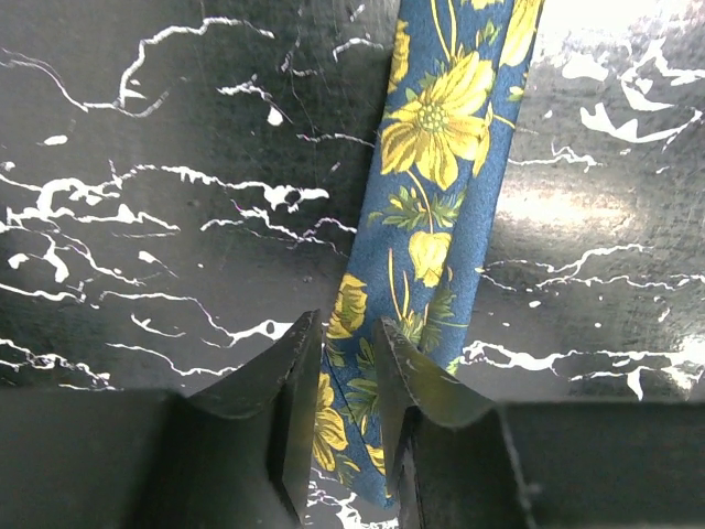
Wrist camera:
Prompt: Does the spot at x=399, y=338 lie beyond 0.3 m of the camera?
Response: no

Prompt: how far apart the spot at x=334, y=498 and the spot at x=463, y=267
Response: 0.174 m

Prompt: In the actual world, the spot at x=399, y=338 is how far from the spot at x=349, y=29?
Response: 0.108 m

